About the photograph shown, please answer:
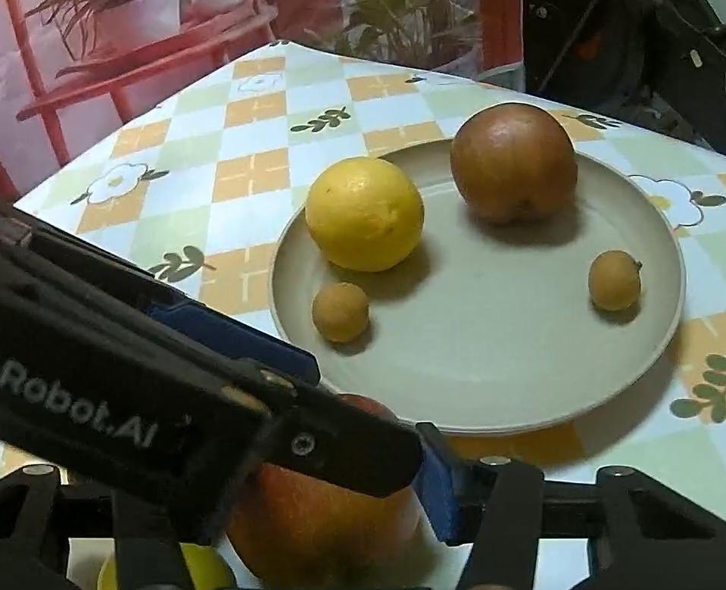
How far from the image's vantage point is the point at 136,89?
32.58 inches

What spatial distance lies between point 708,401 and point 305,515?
0.571ft

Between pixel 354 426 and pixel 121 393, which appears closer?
pixel 121 393

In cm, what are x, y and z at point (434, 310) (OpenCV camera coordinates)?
(3.3, 0.7, 26.0)

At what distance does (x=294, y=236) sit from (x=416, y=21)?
2.708 feet

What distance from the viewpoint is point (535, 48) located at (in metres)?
1.13

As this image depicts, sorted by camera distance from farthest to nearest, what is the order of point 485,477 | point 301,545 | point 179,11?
point 179,11 → point 301,545 → point 485,477

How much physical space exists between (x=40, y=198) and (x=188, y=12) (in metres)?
0.51

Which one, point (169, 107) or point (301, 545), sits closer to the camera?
point (301, 545)

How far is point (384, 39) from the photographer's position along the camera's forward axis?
953 millimetres

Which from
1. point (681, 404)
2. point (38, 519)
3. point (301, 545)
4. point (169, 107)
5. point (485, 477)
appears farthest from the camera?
point (169, 107)

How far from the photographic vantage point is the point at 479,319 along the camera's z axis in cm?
25.1

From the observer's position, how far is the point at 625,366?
8.17 inches

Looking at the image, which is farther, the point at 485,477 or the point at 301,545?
the point at 301,545

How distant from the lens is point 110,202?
1.287ft

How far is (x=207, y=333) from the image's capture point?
0.541ft

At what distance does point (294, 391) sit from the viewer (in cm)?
11.5

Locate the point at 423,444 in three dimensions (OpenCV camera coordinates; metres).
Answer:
(0.015, 0.036, 0.132)

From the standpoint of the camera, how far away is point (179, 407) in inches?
3.29

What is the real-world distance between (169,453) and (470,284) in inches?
7.97

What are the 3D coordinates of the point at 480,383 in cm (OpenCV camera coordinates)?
(4.8, 3.6, 22.6)

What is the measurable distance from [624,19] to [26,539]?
1.13 m

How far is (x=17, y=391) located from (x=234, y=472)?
0.04 metres
